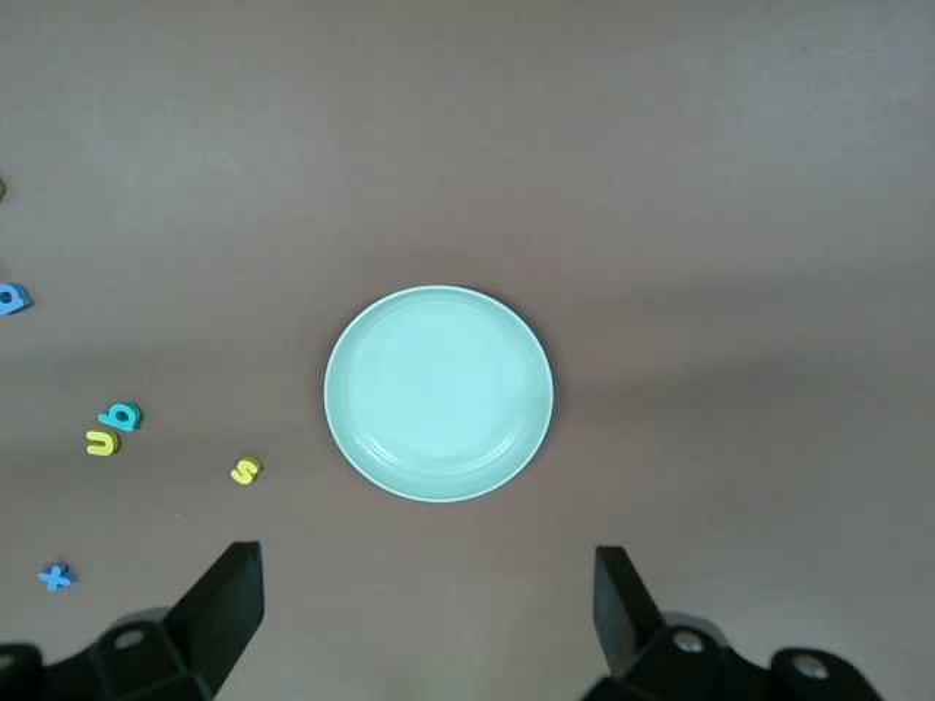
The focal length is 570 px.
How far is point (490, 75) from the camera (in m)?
0.444
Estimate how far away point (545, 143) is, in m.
0.458
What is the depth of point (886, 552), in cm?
55.7
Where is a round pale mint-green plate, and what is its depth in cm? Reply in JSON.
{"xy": [440, 376], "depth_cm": 50.5}
